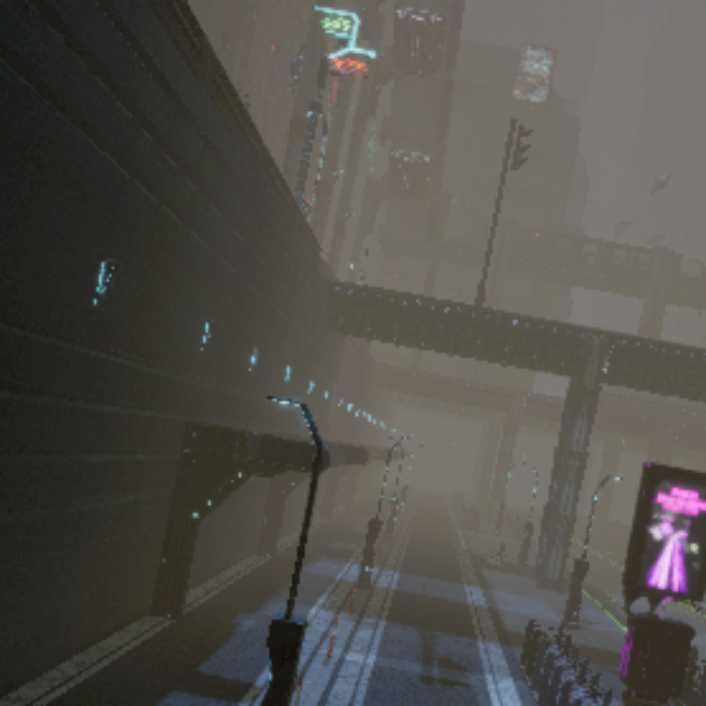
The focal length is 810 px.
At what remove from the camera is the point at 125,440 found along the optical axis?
16.7m

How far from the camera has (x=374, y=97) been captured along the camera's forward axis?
2715 inches

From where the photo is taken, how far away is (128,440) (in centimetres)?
1688

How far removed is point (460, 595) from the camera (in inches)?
1208

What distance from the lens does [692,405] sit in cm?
6939

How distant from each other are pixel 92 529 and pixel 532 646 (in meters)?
11.3

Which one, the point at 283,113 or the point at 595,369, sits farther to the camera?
the point at 283,113

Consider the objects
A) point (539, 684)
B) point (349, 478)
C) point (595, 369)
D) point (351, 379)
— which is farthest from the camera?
point (349, 478)

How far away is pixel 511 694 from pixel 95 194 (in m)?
13.9

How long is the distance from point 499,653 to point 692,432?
54108mm

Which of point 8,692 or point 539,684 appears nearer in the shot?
point 8,692

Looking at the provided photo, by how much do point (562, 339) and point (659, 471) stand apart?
17.7 meters

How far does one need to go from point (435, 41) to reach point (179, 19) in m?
50.5

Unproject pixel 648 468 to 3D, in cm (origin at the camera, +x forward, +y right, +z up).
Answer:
(1960, 744, -294)

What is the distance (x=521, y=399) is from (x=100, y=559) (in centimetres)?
5842

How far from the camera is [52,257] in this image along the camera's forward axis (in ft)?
43.4

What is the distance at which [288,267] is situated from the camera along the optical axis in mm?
29005

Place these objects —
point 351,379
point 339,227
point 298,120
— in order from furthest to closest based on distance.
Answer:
point 339,227 → point 351,379 → point 298,120

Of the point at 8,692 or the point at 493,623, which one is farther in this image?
the point at 493,623

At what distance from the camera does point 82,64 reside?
12873mm

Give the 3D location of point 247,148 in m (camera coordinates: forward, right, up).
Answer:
(23.46, -2.79, 5.49)

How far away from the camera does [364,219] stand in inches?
3149

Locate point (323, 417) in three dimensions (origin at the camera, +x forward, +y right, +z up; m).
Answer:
(47.02, -1.52, -3.94)
